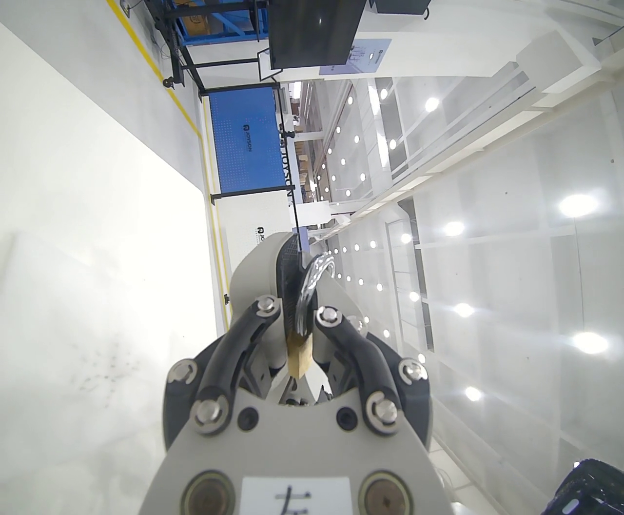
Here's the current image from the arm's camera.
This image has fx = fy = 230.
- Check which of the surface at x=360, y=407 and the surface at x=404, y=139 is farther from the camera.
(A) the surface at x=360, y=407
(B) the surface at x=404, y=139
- (B) the surface at x=404, y=139
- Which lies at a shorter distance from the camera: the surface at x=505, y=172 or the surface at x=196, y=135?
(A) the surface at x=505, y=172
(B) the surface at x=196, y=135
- (B) the surface at x=196, y=135
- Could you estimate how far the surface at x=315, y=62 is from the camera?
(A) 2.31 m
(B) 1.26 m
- (A) 2.31 m
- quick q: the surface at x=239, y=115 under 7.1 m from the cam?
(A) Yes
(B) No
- (A) Yes
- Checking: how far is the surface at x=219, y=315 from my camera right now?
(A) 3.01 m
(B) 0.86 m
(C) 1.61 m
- (A) 3.01 m
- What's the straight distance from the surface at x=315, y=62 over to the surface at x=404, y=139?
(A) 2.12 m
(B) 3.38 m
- (B) 3.38 m
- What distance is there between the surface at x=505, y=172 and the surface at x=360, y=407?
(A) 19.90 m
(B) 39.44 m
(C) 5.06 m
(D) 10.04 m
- (C) 5.06 m
